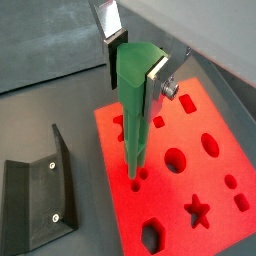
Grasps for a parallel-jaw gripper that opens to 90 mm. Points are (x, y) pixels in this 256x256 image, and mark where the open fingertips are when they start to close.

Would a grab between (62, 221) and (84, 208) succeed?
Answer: No

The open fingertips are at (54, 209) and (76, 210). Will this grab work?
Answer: No

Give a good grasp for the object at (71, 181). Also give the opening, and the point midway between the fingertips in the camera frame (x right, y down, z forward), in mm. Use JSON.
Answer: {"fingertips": [[58, 183], [75, 176]], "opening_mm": 30, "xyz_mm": [-101, 67, 269]}

